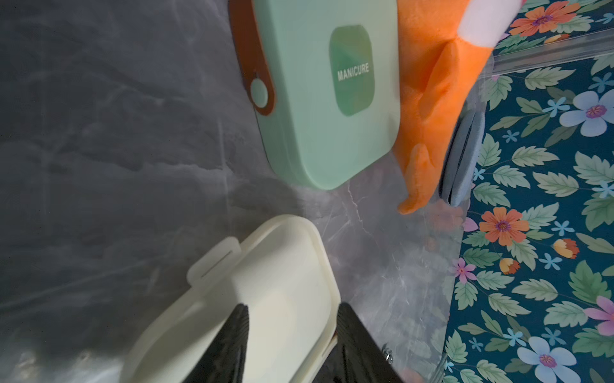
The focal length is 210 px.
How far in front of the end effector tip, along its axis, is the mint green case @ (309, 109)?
4.3 cm

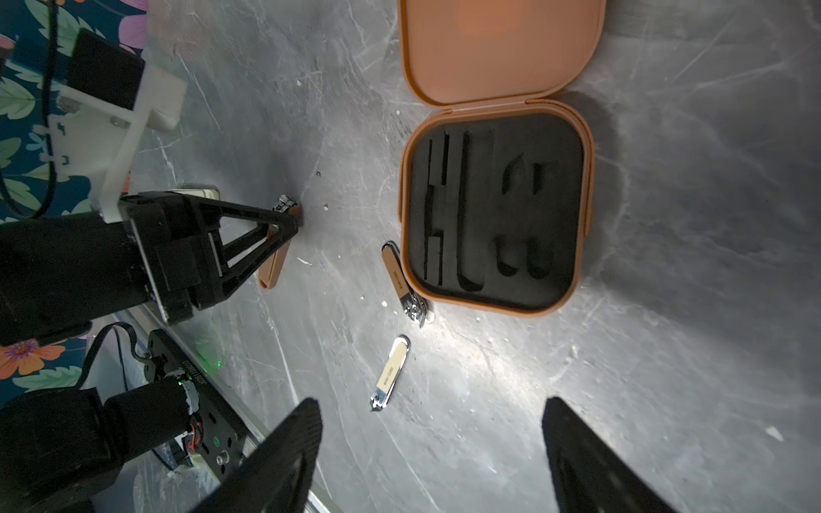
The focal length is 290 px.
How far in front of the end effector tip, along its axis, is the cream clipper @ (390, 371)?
9.1 cm

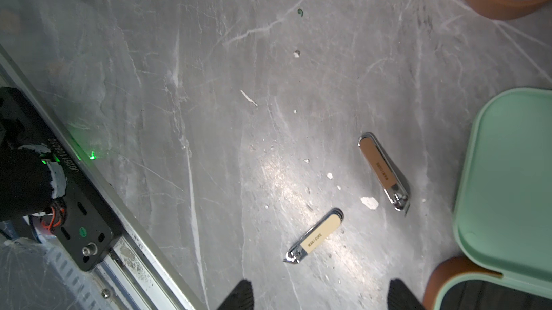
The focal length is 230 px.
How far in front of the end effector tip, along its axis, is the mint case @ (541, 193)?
6.4 cm

